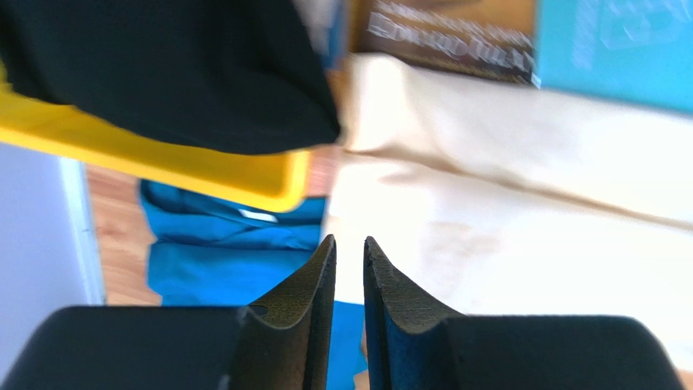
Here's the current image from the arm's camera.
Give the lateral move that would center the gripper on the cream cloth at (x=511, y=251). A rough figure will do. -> Right by 0.13 m
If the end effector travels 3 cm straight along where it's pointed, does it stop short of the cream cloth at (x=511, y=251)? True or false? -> True
